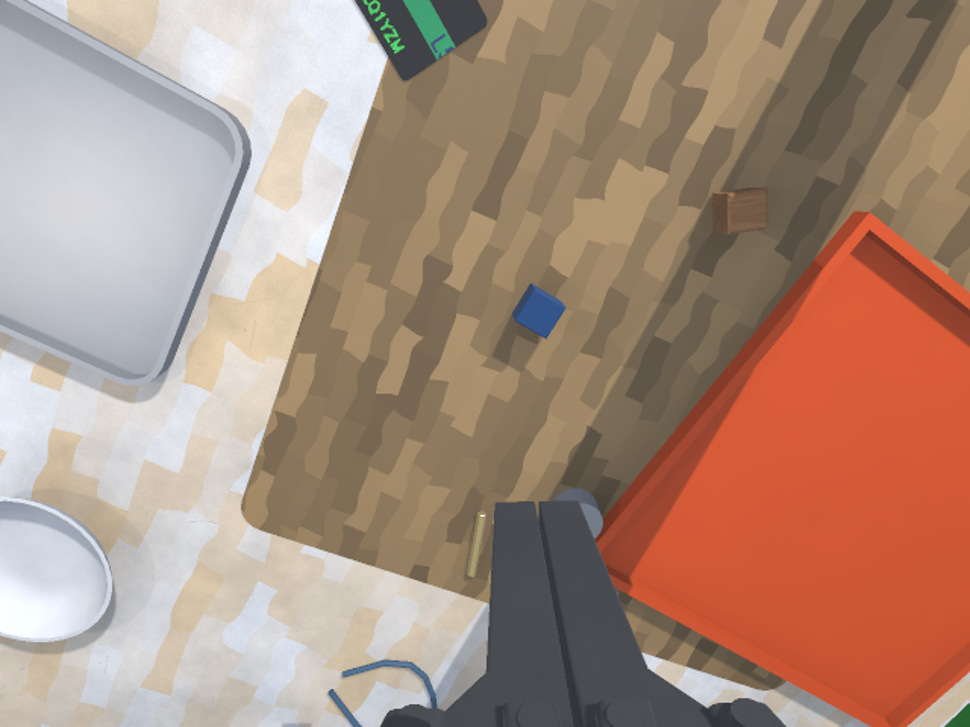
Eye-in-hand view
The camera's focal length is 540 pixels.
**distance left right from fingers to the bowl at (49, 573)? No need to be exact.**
Left: 0.31 m.

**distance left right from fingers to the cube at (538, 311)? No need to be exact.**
Right: 0.02 m.

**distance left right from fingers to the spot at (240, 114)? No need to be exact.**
Left: 0.15 m.

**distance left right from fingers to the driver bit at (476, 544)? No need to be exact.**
Left: 0.02 m.

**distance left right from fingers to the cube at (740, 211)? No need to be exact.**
Right: 0.13 m.

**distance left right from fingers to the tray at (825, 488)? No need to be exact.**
Right: 0.22 m.

